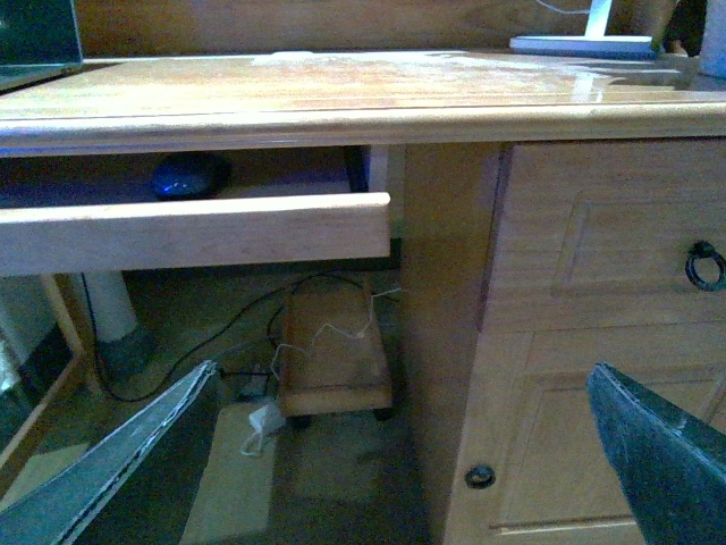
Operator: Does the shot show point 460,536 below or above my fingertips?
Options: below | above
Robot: below
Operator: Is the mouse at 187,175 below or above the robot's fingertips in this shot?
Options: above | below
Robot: above
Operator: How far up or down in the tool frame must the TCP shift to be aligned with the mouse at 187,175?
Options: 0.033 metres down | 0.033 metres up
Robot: 0.033 metres down
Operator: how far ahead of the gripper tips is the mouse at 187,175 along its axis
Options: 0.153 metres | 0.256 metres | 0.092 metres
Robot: 0.256 metres
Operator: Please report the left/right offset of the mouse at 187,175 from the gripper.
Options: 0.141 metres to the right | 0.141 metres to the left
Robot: 0.141 metres to the left
